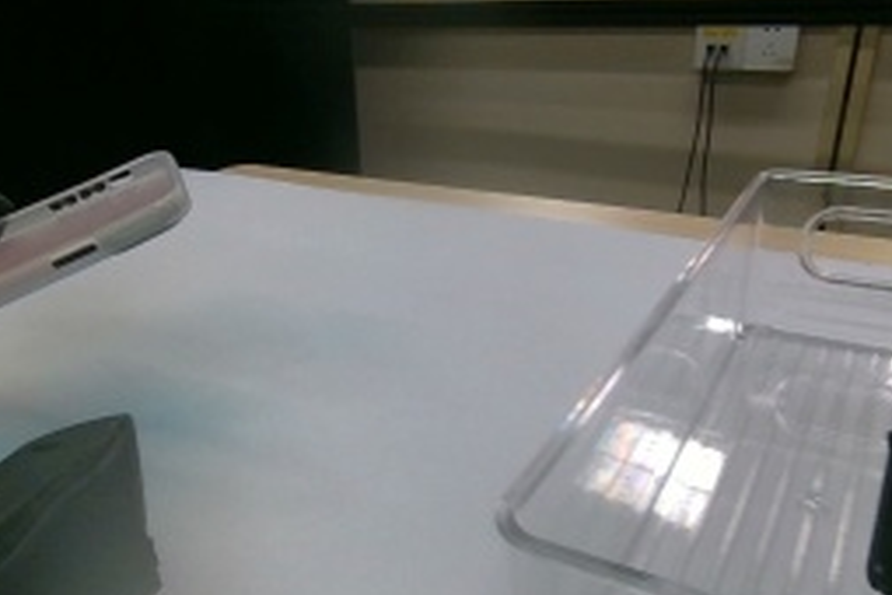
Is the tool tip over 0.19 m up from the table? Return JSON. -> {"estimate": false}
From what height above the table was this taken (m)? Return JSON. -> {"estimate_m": 0.171}
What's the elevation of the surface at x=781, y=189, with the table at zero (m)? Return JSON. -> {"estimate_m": 0.064}
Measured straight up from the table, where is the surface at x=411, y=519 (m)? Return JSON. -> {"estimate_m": 0.000}
